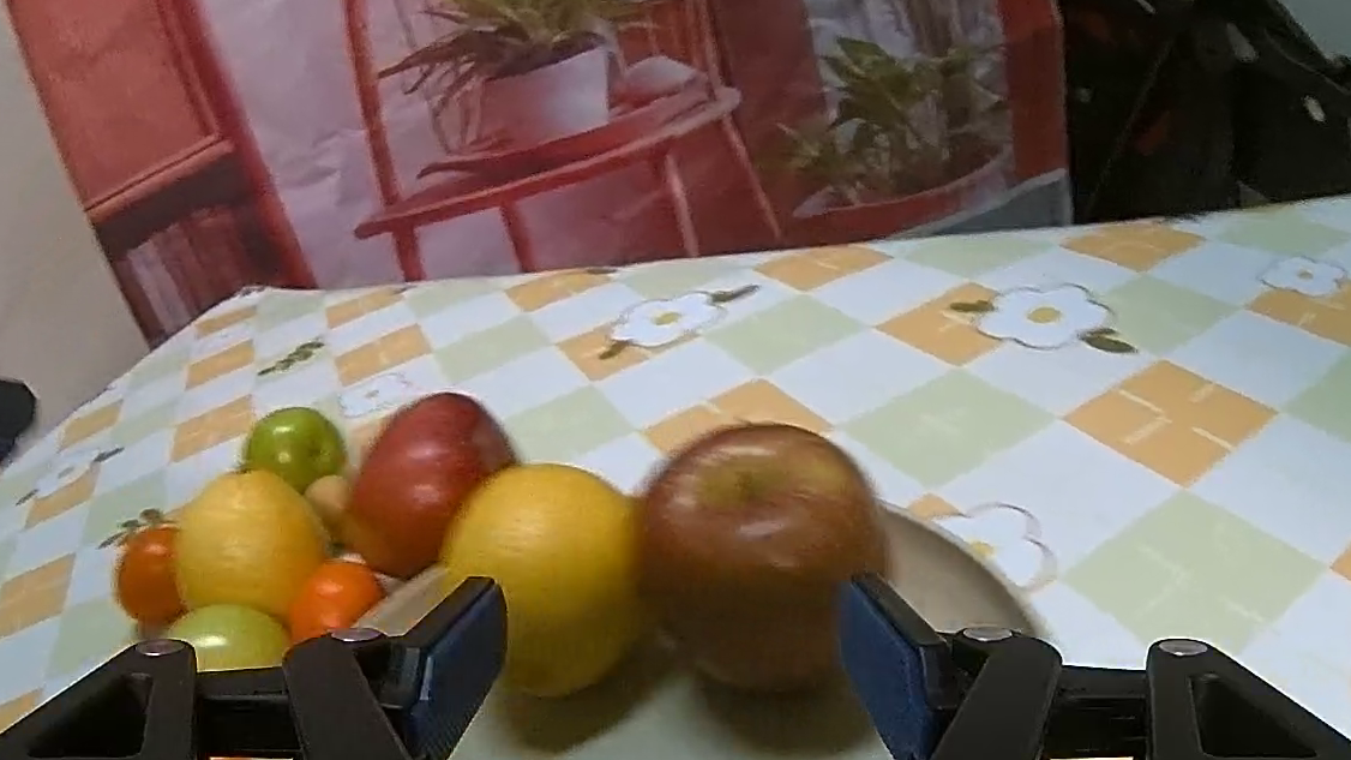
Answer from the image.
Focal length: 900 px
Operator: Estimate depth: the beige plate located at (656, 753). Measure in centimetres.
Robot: 20.5
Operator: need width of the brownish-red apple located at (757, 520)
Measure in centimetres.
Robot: 5.6
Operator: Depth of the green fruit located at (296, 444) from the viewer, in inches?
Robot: 13.4
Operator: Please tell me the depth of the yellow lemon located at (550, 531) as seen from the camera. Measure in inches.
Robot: 8.5
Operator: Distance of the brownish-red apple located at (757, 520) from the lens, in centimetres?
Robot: 19.2
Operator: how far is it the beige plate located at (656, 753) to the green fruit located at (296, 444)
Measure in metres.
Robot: 0.210
